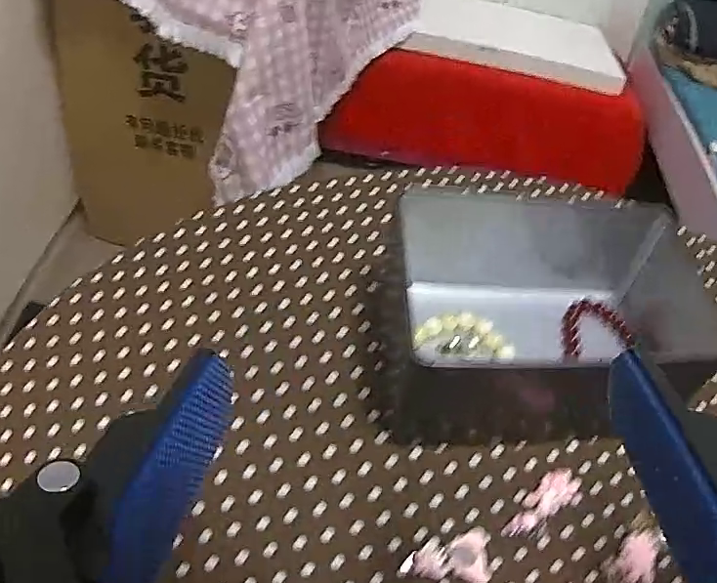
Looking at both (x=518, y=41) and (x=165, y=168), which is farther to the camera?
(x=518, y=41)

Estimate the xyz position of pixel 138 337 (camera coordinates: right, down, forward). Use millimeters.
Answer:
(-107, 25, 281)

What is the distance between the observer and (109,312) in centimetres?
28.7

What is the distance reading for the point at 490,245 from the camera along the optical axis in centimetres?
29.7

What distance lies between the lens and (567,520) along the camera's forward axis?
0.24 meters

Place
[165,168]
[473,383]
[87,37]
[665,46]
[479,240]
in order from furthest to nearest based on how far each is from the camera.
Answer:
[665,46] > [165,168] > [87,37] > [479,240] > [473,383]

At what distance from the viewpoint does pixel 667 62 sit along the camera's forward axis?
1254 millimetres

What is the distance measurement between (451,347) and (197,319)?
0.12 metres

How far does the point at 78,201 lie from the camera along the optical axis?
1.20m

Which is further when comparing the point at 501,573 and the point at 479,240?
the point at 479,240

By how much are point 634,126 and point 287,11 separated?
0.91 meters

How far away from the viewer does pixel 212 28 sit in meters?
0.75

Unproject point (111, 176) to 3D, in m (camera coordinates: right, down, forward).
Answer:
(-0.494, -0.212, 1.118)

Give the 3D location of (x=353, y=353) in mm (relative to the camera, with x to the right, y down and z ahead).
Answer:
(-3, 30, 294)

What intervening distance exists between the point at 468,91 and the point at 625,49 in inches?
22.89

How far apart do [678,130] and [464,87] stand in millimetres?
492

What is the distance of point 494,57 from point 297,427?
3.887ft

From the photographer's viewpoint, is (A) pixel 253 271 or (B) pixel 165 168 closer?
(A) pixel 253 271

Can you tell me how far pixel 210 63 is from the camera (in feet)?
2.94

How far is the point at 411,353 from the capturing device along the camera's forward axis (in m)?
0.21

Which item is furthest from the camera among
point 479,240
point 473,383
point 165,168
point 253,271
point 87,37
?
point 165,168

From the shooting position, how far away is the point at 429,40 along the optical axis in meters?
1.24

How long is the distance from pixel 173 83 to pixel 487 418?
34.39 inches
